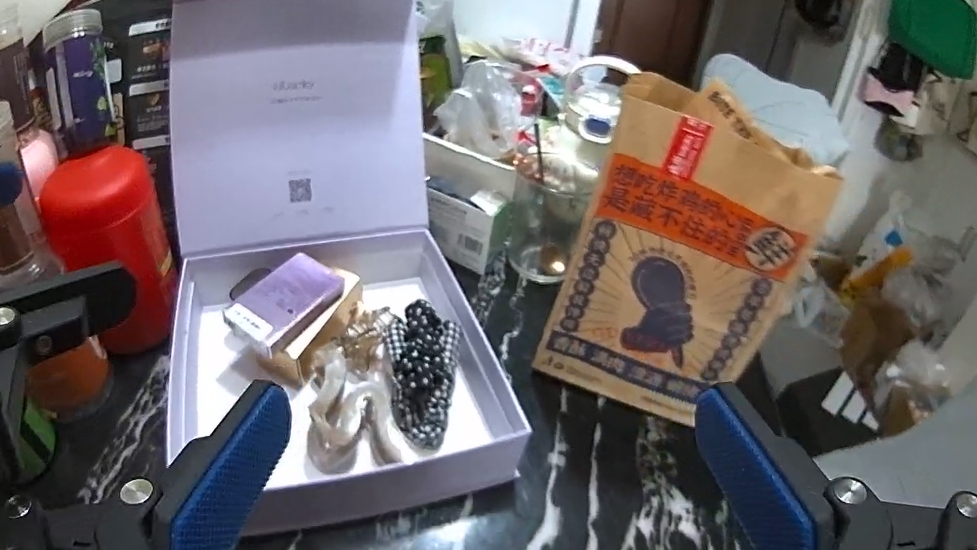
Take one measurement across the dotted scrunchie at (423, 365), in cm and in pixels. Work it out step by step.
Real span ~ 4.5 cm
Edges: (390, 373), (454, 377)
Apparent span = sqrt((454 - 390)**2 + (377 - 373)**2) = 64 px
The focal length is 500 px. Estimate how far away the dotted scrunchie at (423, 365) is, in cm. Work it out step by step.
Depth = focal length * real span / apparent span = 500 * 4.5 / 64 = 35.2 cm
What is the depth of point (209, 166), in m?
0.359
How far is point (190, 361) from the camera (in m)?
0.323
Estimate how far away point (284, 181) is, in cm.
38.7
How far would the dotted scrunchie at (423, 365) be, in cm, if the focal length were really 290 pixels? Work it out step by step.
Depth = focal length * real span / apparent span = 290 * 4.5 / 64 = 20.4 cm
